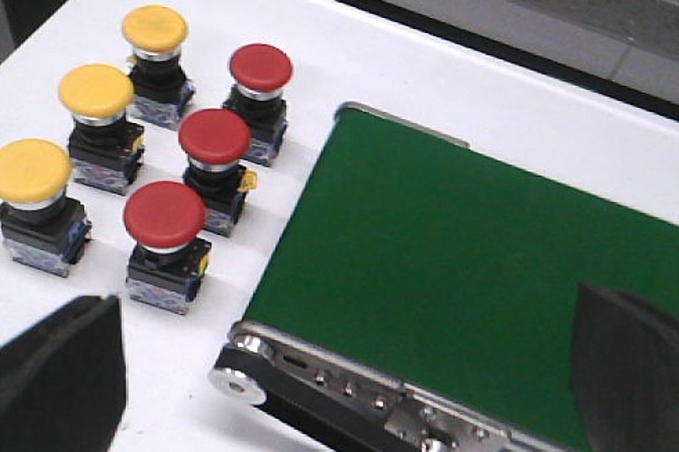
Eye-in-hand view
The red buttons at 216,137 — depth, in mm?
359
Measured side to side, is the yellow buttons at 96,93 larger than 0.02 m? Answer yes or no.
Yes
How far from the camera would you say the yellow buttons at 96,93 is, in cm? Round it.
36
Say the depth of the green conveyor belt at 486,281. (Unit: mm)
341
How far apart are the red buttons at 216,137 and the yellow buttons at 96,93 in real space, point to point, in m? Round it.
0.07
